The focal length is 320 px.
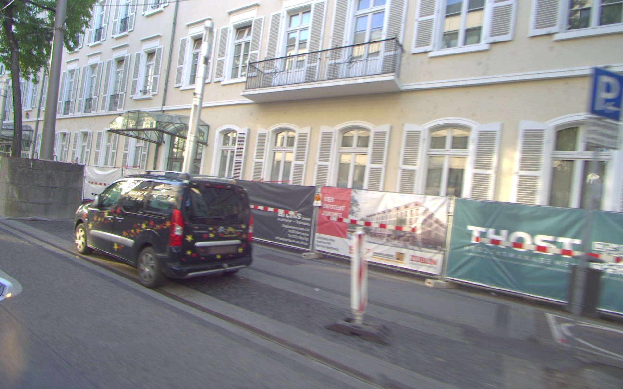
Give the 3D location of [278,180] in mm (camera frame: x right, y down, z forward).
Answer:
(-1176, -757, 11113)

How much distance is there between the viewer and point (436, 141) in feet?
27.9

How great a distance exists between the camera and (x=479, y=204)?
23.0ft

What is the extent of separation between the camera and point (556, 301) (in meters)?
6.63

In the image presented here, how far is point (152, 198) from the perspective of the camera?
207 inches

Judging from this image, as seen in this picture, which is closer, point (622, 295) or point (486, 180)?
point (622, 295)

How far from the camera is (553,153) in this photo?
711cm

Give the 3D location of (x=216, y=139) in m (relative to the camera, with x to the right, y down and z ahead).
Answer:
(-3.84, -2.44, 12.73)

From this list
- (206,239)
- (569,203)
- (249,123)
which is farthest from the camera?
(249,123)

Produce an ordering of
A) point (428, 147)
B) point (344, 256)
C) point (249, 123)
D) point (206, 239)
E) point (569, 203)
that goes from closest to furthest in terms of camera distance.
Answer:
point (206, 239) → point (569, 203) → point (428, 147) → point (344, 256) → point (249, 123)

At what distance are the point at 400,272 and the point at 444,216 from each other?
185 centimetres

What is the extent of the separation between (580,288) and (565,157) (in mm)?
4203

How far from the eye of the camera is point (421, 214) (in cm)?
761

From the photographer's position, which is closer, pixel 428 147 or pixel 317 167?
pixel 428 147

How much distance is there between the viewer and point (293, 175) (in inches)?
416

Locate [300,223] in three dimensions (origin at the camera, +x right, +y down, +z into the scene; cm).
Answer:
(-36, 57, 939)

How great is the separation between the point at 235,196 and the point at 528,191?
6.35 metres

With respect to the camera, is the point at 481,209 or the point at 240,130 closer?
the point at 481,209

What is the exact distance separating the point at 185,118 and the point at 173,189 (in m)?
10.2

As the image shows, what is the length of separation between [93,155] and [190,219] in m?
17.0

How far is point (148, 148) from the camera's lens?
15.1m

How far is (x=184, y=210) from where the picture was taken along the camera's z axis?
486 cm

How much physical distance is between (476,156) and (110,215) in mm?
8020
